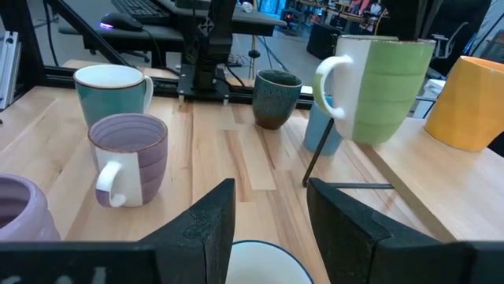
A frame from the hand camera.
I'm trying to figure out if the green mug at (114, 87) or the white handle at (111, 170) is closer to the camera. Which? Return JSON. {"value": "white handle"}
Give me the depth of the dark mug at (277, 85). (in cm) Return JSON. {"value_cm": 50.4}
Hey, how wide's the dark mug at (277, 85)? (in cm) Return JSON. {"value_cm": 8.9}
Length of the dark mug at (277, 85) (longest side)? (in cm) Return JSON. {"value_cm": 13.0}
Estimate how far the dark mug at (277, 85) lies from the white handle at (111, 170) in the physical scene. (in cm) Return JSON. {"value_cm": 33.9}
